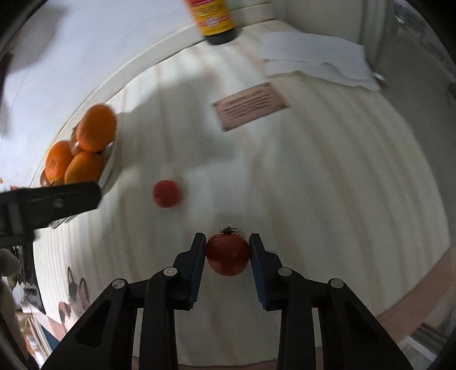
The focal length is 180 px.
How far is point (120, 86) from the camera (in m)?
0.27
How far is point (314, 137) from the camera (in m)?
0.14
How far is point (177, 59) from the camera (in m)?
0.24
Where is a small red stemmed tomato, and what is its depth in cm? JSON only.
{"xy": [227, 254], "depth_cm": 10.4}
